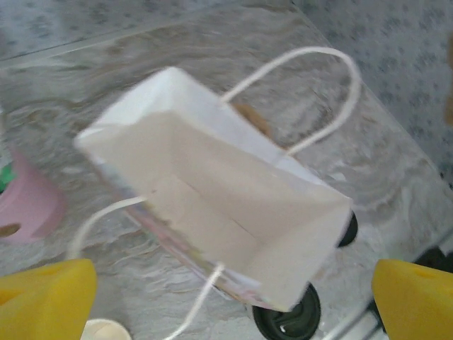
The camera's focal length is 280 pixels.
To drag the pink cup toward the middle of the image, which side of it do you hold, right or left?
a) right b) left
a)
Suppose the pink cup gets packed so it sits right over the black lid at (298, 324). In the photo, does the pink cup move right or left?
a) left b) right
b)
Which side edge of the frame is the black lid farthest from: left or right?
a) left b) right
a)
